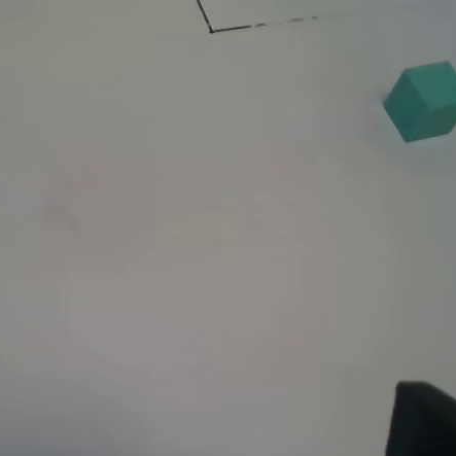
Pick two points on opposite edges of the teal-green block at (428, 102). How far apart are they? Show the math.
Actual size ≈ 5.9 cm
Opposite edges: (407, 68), (448, 133)
Apparent size = √((448 - 407)² + (133 - 68)²) = 77 px
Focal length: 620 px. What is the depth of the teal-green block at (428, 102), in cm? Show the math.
Distance from the camera = focal length × actual size / apparent size = 620 × 5.9 / 77 = 47.5 cm
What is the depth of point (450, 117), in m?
0.46
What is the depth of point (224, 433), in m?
0.35
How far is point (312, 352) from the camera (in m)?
0.38
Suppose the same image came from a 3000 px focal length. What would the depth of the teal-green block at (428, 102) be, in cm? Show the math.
Distance from the camera = focal length × actual size / apparent size = 3000 × 5.9 / 77 = 229.9 cm
